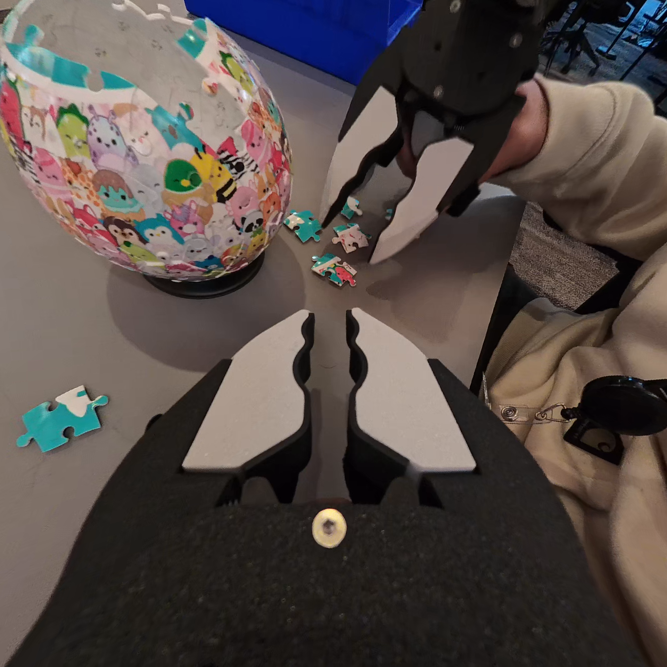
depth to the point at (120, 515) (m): 0.054
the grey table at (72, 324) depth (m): 0.174
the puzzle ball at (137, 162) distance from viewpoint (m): 0.103
